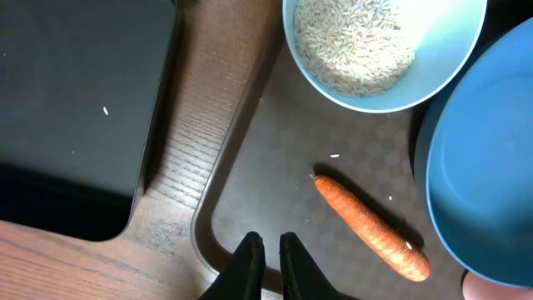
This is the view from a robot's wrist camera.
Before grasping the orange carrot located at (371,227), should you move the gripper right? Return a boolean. true
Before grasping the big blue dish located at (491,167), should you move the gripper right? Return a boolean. true
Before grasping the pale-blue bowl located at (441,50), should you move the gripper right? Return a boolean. true
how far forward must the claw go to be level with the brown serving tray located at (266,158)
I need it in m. 0.124 m from the fingertips.
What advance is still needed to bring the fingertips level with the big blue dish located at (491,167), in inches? Looks like 5.1 in.
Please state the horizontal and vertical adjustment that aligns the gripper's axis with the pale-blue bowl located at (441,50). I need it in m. The alignment correction needed for the pale-blue bowl located at (441,50) in the gripper's frame is 0.115 m to the right and 0.054 m up.
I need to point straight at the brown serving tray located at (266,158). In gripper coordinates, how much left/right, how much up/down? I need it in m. Go 0.001 m to the left and 0.031 m down.
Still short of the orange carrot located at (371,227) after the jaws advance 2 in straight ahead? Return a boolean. true
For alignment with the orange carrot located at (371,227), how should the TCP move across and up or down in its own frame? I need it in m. To line the gripper up with the orange carrot located at (371,227) in its own frame, it should move 0.082 m to the right and 0.077 m down.
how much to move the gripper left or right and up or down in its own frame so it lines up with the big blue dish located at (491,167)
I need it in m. In the gripper's frame, pointing the fingers straight at the big blue dish located at (491,167) calls for a shift of 0.192 m to the right and 0.042 m down.
